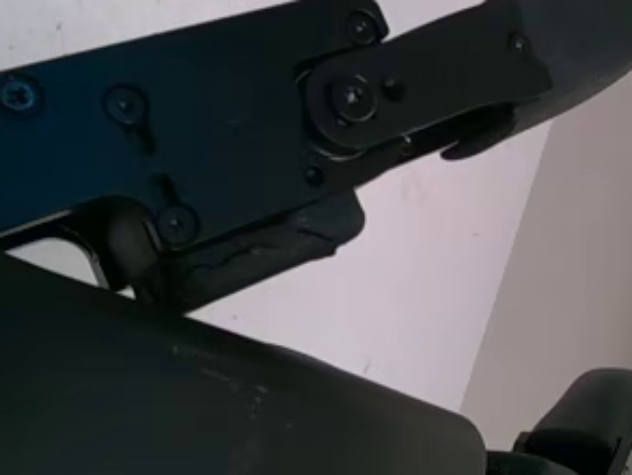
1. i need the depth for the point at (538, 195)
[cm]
85.8 centimeters
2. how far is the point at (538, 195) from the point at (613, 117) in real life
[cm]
12.7 centimeters
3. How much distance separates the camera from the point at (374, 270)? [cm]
53.3 centimeters
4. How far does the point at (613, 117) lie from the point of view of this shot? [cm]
88.1 centimeters
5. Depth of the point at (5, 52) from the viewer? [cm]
27.0 centimeters
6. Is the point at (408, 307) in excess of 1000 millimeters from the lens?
No
